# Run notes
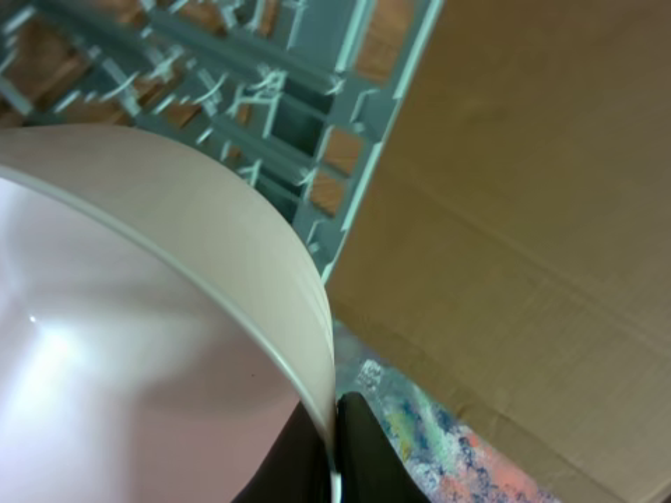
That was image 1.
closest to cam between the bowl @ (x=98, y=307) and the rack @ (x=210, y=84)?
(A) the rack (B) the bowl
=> B
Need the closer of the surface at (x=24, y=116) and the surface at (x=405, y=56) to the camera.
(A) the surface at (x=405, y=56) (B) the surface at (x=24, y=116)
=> B
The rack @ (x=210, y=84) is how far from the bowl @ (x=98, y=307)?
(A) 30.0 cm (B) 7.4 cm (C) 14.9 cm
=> C
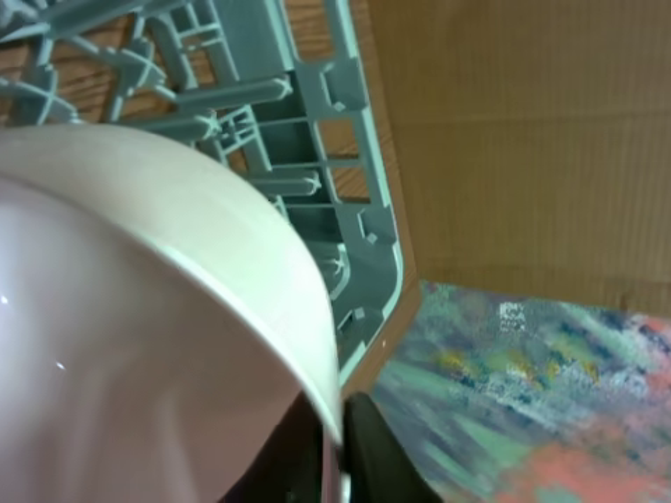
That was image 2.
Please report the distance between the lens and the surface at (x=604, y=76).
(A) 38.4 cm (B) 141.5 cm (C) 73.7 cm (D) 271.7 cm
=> A
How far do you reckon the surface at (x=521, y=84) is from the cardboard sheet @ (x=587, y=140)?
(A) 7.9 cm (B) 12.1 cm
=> A
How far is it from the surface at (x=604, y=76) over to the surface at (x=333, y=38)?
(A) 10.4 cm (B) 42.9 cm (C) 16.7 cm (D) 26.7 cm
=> D
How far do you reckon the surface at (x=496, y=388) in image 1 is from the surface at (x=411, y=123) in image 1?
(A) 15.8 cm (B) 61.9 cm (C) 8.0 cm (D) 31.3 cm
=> D
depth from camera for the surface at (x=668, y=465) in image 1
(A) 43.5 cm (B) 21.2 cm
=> A
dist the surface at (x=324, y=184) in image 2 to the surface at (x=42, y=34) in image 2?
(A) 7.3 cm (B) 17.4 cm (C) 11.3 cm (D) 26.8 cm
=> B
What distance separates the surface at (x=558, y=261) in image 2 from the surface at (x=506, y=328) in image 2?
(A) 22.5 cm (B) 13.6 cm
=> B
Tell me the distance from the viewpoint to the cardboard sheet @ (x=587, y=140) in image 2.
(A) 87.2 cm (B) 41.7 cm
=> B
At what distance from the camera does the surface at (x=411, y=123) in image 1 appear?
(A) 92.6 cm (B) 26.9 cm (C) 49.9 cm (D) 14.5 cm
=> C
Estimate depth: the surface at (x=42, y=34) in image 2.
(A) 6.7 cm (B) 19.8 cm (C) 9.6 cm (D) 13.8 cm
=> B
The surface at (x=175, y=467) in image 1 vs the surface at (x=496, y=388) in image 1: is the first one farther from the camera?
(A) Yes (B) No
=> B
